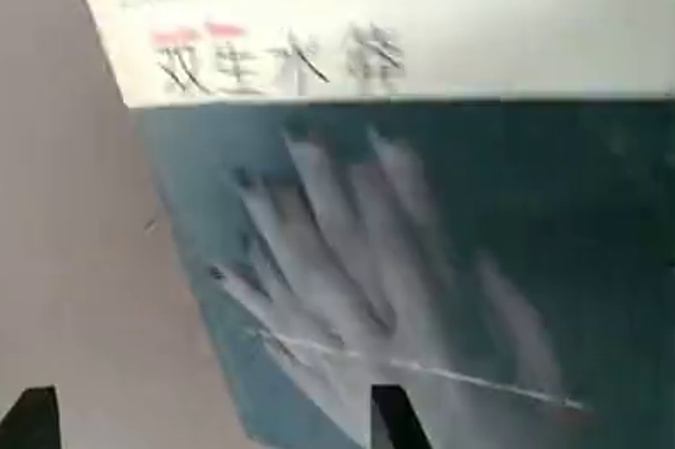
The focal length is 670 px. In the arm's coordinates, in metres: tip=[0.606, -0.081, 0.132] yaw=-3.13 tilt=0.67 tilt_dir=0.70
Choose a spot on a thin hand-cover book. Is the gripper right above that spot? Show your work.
Thin hand-cover book: at (442, 252)
Spot straight below the gripper: (350, 241)
Gap right in the image ~ 0.029 m
Gap up in the image ~ 0.008 m
Image right, in the arm's axes = (cos(yaw), sin(yaw)) = (cos(-3.13), sin(-3.13)) = (-1.000, -0.012)
Image up, in the arm's axes = (-sin(yaw), cos(yaw)) = (0.012, -1.000)
Move = gap right * image right + gap up * image up = 0.029 * (-1.000, -0.012) + 0.008 * (0.012, -1.000) = (-0.029, -0.008) m
New position = tip + move = (0.606, -0.081) + (-0.029, -0.008) = (0.577, -0.089) m
Distance to move = sqrt((-0.029)**2 + (-0.008)**2) = 0.030 m
Lined up (within 0.02 m)? 0.030 >= 0.02, so no
